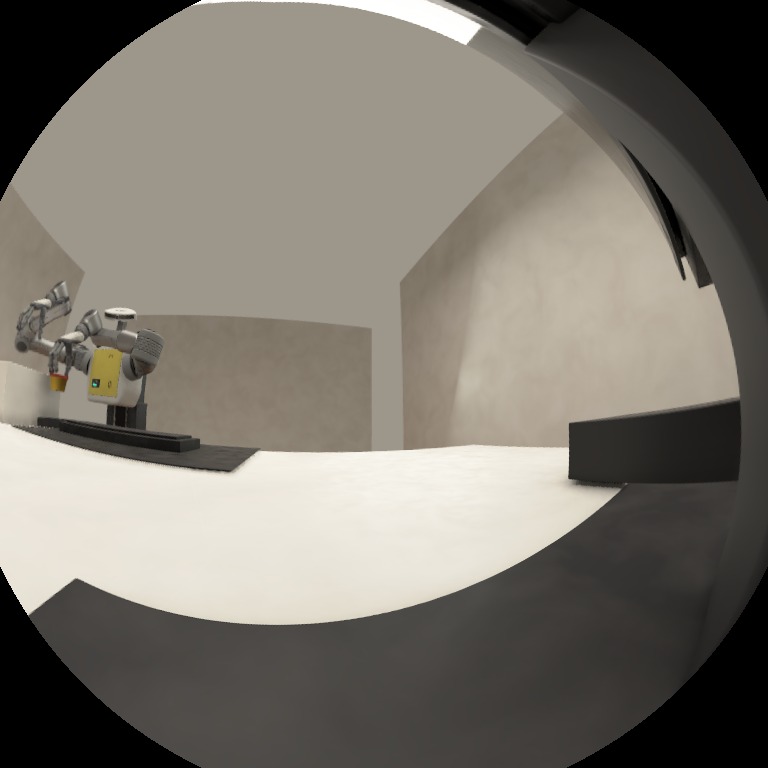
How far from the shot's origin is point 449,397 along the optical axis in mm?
2581

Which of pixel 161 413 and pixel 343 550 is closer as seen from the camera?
pixel 343 550

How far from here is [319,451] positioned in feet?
16.792

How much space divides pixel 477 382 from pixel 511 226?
143.0cm

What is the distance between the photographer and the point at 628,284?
87.2 centimetres

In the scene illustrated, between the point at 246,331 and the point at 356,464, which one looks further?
the point at 246,331

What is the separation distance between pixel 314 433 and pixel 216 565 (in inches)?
208.93

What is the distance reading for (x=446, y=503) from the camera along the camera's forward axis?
0.821 feet

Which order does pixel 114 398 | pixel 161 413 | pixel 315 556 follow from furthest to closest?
pixel 161 413 → pixel 114 398 → pixel 315 556

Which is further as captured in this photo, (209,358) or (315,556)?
(209,358)

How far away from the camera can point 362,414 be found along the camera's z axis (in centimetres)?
557.8

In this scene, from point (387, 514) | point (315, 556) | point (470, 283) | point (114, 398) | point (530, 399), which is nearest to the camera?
point (315, 556)

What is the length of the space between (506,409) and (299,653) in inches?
80.33

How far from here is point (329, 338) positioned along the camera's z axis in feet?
18.317

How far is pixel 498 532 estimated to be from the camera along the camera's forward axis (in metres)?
0.159

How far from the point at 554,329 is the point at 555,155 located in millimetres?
1468

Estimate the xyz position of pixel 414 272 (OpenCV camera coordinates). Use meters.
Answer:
(0.444, -1.624, 3.475)

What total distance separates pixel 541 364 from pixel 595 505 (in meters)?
1.645

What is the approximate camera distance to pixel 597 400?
1.108 m

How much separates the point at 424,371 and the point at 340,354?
294.6 cm

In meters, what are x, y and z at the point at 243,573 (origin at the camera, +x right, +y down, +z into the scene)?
(-0.077, 0.104, 0.098)

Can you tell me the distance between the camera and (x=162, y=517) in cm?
13.5

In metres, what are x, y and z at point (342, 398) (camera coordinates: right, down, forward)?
(-0.896, 0.313, 5.478)
